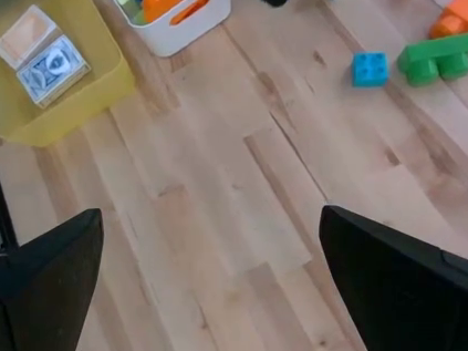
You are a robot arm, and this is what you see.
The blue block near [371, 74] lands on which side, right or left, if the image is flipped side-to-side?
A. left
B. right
A

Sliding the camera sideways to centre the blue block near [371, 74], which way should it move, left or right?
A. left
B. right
B

